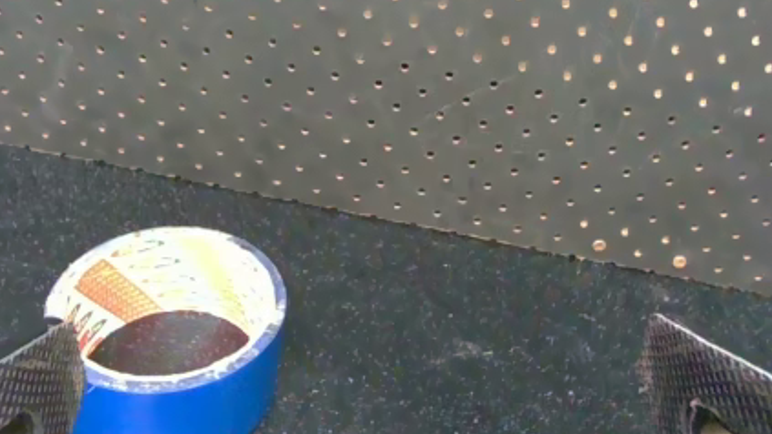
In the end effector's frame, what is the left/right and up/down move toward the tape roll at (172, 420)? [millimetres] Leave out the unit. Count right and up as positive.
-70, -115
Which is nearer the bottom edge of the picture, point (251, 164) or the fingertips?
the fingertips
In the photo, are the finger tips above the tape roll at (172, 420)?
yes
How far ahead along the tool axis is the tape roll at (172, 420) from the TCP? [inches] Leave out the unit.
2.7
